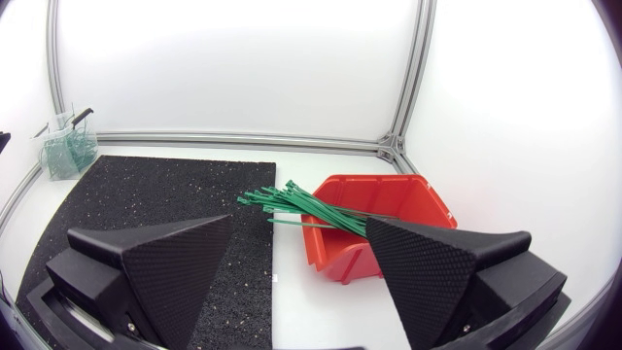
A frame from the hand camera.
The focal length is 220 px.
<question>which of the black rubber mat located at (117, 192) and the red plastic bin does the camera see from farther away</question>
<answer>the black rubber mat</answer>
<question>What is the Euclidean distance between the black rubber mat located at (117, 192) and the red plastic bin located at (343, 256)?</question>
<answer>52.8 centimetres</answer>
